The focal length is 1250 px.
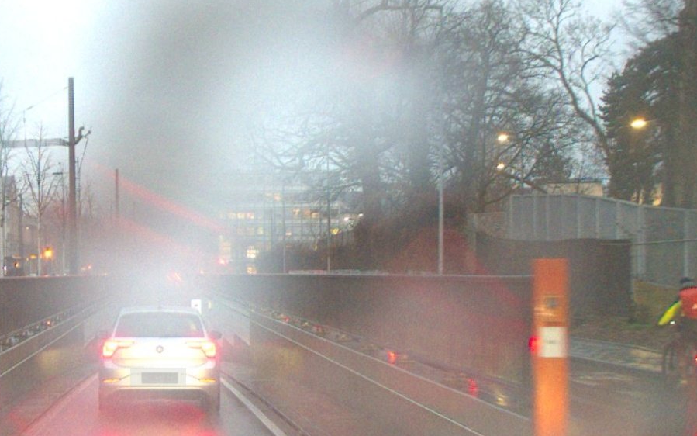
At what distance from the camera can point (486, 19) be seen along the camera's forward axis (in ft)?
203

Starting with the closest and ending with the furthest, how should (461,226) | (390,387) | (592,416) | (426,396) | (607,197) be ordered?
1. (592,416)
2. (426,396)
3. (390,387)
4. (461,226)
5. (607,197)

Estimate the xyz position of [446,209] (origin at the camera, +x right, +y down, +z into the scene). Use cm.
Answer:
(341, -24, 4442)

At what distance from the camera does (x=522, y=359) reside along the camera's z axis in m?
10.4

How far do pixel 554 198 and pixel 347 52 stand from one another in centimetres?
1643

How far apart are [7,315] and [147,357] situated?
370 cm

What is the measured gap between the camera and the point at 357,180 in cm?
6928

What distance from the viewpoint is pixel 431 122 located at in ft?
224

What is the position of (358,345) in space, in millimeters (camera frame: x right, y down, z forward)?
(139, 1686, 17471)

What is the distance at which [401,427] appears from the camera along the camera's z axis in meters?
14.2

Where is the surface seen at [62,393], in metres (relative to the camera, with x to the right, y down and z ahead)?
(-3.72, 2.17, 15.98)

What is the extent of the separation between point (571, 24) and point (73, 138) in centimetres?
2377

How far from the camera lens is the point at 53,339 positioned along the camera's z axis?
79.3 ft

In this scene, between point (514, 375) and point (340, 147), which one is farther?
point (340, 147)

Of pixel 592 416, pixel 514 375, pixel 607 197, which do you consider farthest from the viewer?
pixel 607 197

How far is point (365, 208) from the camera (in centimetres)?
6048

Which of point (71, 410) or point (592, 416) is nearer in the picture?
point (592, 416)

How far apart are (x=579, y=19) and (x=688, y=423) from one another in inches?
1778

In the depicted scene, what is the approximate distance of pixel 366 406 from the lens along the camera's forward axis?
16.6 m

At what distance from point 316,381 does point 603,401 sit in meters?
13.4

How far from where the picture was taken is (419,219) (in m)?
45.7

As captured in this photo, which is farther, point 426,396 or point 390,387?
point 390,387

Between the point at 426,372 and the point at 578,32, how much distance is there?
50433 millimetres
